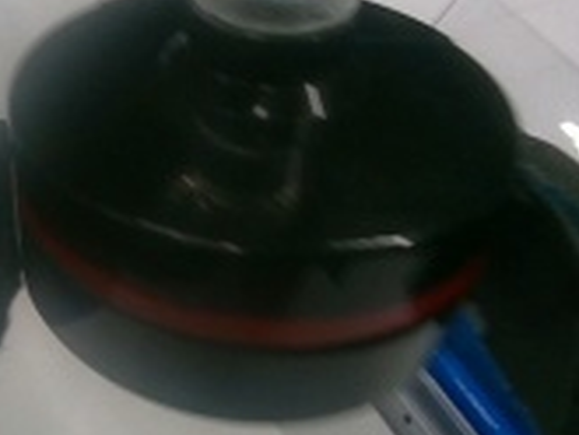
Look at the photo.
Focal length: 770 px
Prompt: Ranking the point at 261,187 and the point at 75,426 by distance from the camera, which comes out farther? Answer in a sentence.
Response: It would be the point at 75,426.

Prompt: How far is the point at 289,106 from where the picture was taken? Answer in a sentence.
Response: The camera is 0.084 m from the point at 289,106.

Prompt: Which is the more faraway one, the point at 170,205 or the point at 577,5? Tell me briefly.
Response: The point at 577,5, by depth.

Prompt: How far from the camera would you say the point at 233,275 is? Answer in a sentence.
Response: That's 0.073 m.

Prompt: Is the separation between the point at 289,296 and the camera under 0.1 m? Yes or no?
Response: Yes.

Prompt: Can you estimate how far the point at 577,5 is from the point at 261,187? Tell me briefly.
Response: Close to 0.303 m.

